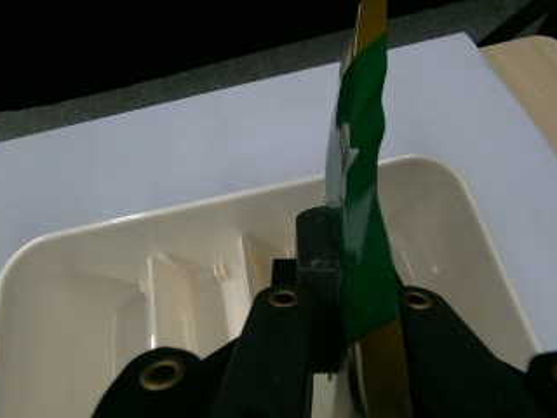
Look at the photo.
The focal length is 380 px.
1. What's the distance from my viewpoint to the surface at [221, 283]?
26.8 centimetres or so.
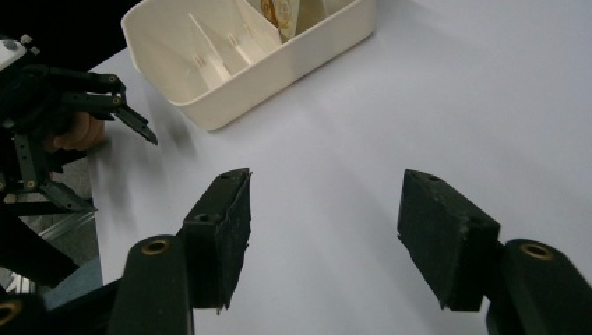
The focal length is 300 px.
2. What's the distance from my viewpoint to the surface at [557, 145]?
20.0 centimetres or so.
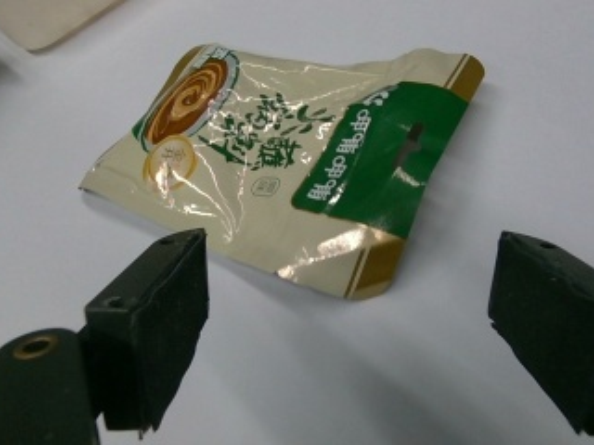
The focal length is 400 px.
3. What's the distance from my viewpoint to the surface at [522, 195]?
15.5 centimetres or so.
